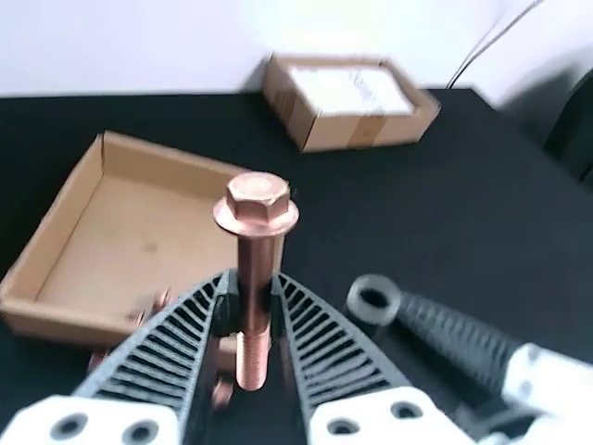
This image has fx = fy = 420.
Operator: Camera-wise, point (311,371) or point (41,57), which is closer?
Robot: point (311,371)
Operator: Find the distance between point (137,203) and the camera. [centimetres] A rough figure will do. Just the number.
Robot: 34
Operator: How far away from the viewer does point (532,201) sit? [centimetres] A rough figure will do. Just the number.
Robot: 55
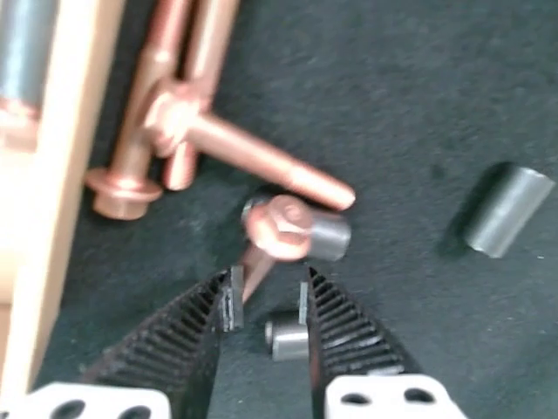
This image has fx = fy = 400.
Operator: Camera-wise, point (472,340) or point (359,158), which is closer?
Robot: point (359,158)
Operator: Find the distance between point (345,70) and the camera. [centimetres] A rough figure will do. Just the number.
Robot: 13
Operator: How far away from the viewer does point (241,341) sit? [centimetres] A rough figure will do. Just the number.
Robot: 18
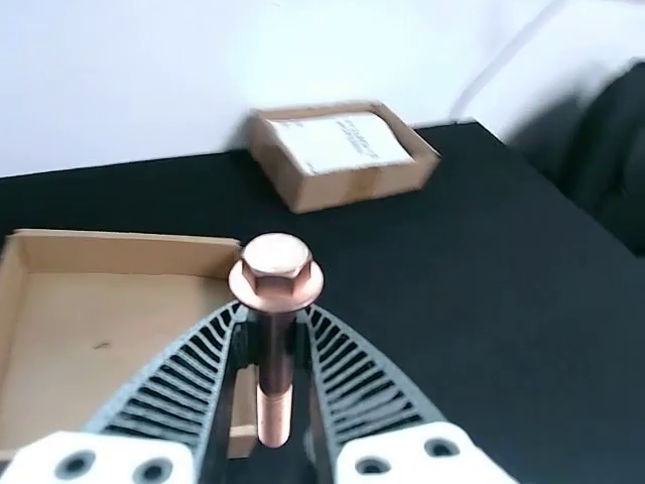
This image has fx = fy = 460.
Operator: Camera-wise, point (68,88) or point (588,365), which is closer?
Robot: point (68,88)
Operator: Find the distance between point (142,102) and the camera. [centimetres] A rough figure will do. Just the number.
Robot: 41
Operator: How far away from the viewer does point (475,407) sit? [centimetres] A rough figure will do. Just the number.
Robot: 36
